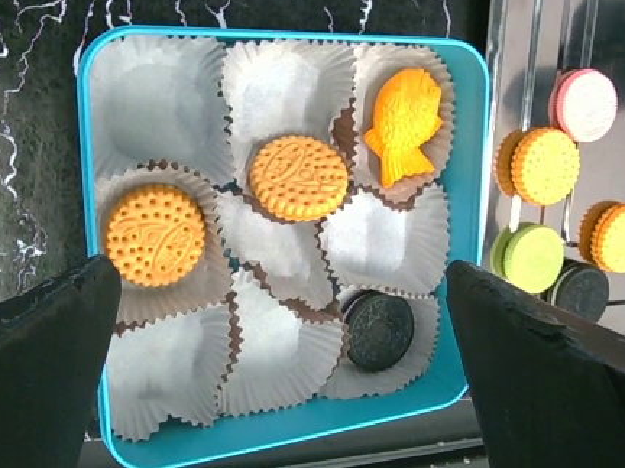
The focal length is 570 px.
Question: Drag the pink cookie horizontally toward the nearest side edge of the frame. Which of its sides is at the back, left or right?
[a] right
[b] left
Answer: b

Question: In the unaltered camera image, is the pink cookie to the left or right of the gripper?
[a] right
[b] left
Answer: a

